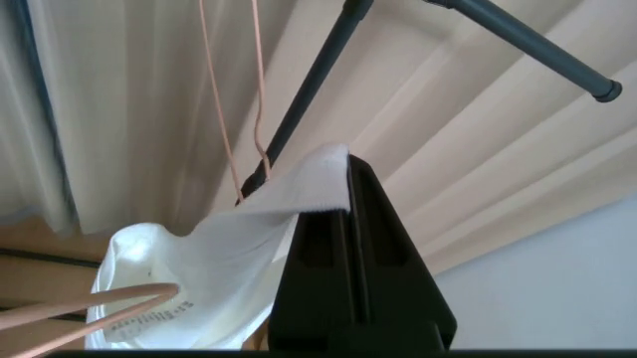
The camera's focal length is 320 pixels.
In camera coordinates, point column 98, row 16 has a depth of 20.3 in.
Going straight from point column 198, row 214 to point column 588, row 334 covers 46.4 in.
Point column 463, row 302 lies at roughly 49.0 in from the camera.
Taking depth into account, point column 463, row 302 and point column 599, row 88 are 43.4 in apart.
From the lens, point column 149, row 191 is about 39.8 in away.
